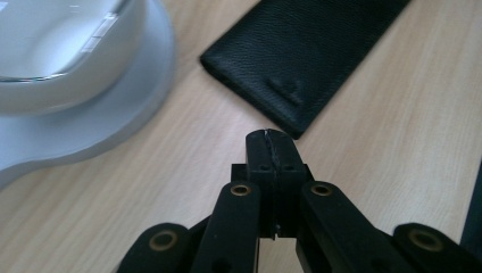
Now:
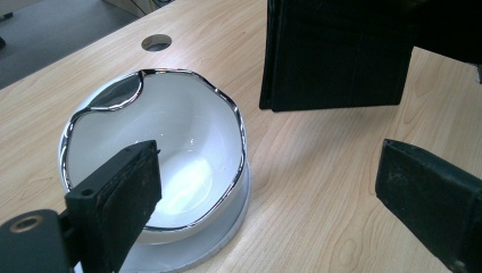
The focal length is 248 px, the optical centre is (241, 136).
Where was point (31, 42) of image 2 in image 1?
out of view
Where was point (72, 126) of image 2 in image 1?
out of view
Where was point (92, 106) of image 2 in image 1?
out of view
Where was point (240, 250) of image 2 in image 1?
[167, 123]
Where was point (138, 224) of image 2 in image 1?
on the gripper
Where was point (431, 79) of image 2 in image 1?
out of view
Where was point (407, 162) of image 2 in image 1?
on the gripper
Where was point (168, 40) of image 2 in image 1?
out of view
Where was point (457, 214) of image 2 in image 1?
on the gripper
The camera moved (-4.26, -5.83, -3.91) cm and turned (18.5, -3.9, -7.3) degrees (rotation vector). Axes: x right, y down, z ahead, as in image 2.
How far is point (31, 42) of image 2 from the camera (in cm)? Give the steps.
Match in image 1: out of view, so can't triangulate
Estimated depth ≈ 134.4 cm
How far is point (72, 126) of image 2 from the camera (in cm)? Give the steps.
Match in image 1: out of view, so can't triangulate
Estimated depth ≈ 16.1 cm
